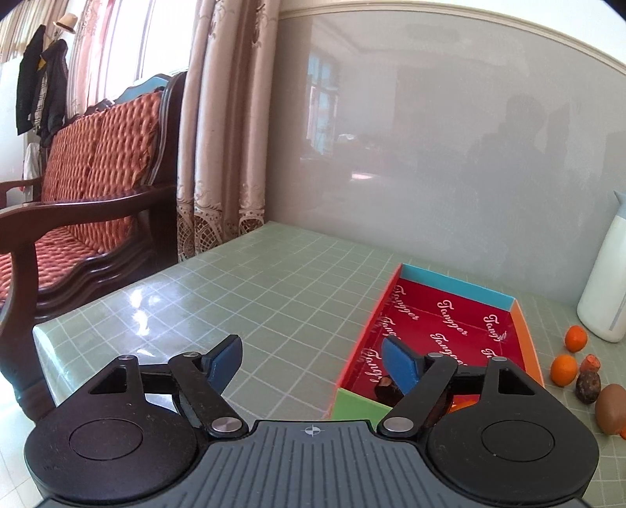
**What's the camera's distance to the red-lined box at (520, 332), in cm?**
Maybe 26.1 cm.

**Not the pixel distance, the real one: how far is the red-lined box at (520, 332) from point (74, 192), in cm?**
Somewhere around 144.4 cm.

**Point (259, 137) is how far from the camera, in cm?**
Close to 59.1 cm.

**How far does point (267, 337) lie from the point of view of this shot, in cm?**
29.7 cm from the camera.

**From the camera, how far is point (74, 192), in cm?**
Estimated at 89.2 cm.

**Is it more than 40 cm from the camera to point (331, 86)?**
yes

